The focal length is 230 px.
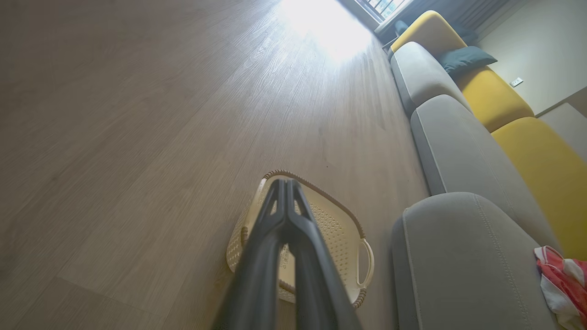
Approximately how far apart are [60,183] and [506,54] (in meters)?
3.548

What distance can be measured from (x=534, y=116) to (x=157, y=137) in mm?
2415

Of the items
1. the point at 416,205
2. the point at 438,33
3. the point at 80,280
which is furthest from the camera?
the point at 438,33

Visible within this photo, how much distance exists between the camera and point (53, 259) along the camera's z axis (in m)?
0.343

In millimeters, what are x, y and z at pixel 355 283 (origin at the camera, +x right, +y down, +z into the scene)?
(139, 269, 480)

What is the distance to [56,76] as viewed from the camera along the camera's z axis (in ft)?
1.636

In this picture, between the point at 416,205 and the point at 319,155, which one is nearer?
the point at 416,205

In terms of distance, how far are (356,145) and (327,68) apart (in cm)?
63.7

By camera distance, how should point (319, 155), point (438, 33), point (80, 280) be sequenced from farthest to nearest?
point (438, 33), point (319, 155), point (80, 280)

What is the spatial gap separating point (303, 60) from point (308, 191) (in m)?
1.000

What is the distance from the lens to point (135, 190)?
469mm

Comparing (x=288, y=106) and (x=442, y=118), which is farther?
(x=442, y=118)

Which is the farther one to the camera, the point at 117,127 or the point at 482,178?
the point at 482,178

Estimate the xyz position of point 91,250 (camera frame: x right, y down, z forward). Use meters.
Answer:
(-0.348, 0.159, 0.377)

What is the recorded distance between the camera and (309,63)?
52.39 inches

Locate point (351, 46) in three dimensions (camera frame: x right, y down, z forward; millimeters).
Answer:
(560, -1041, 2057)

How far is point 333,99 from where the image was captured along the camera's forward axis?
1240mm

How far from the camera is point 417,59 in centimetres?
206.3

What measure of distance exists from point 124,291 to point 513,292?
0.764m

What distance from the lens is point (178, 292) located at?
41.4 cm

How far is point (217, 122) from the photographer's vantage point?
0.695 metres

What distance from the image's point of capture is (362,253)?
51.8 cm

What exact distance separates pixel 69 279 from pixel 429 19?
318.3 centimetres
